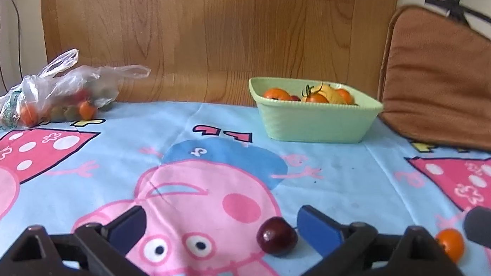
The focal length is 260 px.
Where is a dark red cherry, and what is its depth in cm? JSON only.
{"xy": [276, 237], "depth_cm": 15.6}
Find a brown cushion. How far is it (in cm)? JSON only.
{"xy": [441, 69], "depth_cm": 37.7}
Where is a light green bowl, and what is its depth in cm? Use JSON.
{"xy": [288, 120], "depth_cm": 29.7}
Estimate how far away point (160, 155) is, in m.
0.281
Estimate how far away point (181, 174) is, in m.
0.248
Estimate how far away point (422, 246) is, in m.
0.067
